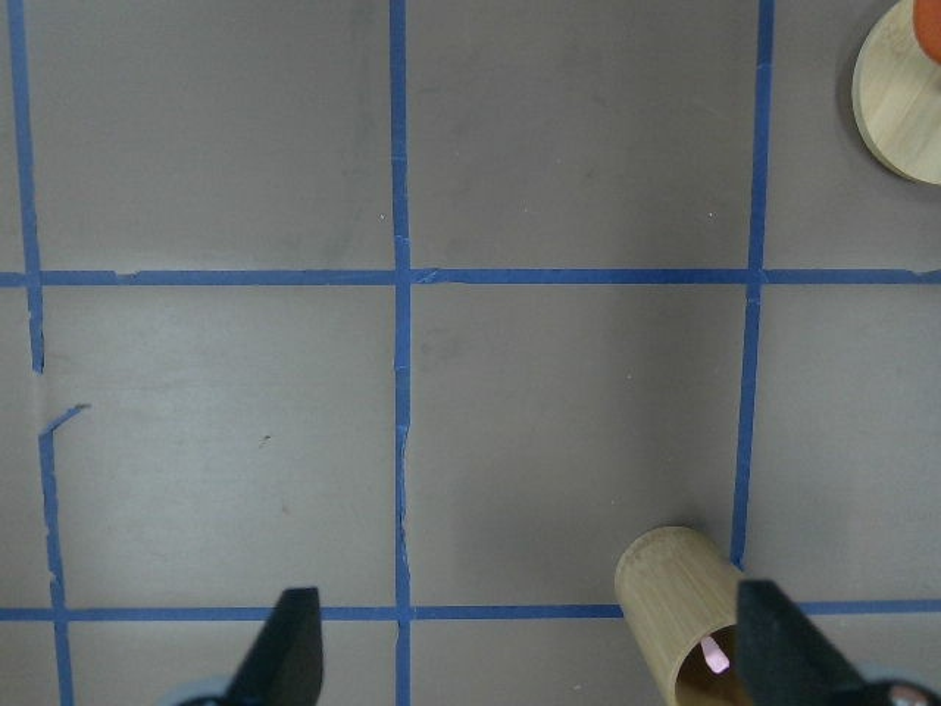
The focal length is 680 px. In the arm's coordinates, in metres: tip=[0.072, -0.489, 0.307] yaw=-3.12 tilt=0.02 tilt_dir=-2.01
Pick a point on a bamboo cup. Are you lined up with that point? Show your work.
Bamboo cup: pixel (674, 581)
Where the gripper would land: (488, 405)
Offset right in the picture ≈ 0.110 m
Offset up in the picture ≈ -0.101 m
Picture right, in the arm's axes = (cos(yaw), sin(yaw)) = (cos(-3.12), sin(-3.12)) = (-1.000, -0.022)
Picture up, in the arm's axes = (-sin(yaw), cos(yaw)) = (0.022, -1.000)
Move = offset right * picture right + offset up * picture up = 0.110 * (-1.000, -0.022) + (-0.101) * (0.022, -1.000) = (-0.112, 0.099) m
Target = tip + move = (0.072, -0.489) + (-0.112, 0.099) = (-0.040, -0.390) m
Distance to move = sqrt((-0.112)^2 + 0.099^2) = 0.149 m
Lined up (within 0.02 m)? 0.149 >= 0.02, so no
